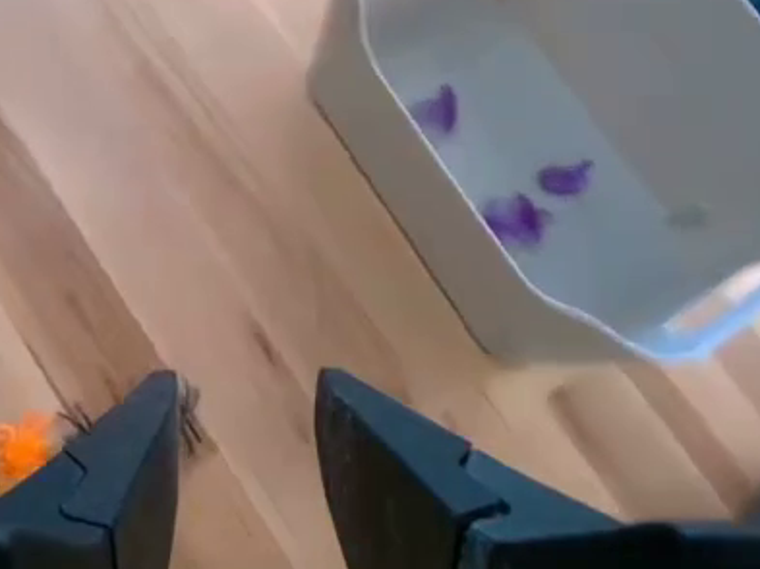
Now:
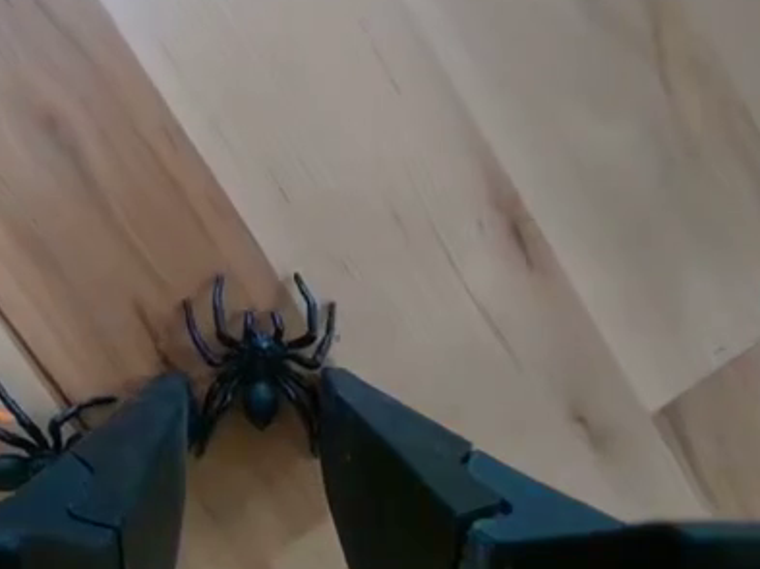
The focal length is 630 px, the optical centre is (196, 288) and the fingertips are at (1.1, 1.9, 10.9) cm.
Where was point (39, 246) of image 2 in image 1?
[68, 353]
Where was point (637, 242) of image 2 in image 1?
[312, 353]
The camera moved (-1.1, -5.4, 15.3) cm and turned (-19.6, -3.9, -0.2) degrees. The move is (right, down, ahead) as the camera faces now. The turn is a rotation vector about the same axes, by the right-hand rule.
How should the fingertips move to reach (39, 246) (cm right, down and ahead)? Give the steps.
Match in image 1: (68, 353)
Lens distortion: small
With the camera's turn undone = (68, 353) rotated by (19.6, 3.9, 0.2) degrees = (110, 134)
Parallax in y = 134 - 246 = -112 px
Pixels from centre = 134 - 288 = -154 px
Depth = (focal length × move down - pixels from centre × move ahead) / parallax = (630 × (-5.4) - (-154) × 15.3) / (-112) = (-3402 - (-2356.2)) / (-112) = -1045.8 / (-112) = 9.3 cm
Right of the camera = (x - centre x) × depth / focal length = (39 - 196) × 9.3 / 630 = -2.3 cm
Down from the camera = (y - centre y) × depth / focal length = (246 - 288) × 9.3 / 630 = -0.6 cm
Offset = (right, down, depth) - fingertips = (-2.3, -0.6, 9.3) - (1.1, 1.9, 10.9) = (-3.4, -2.5, -1.6) cm
If I closed now, would that point be between the fingertips? no
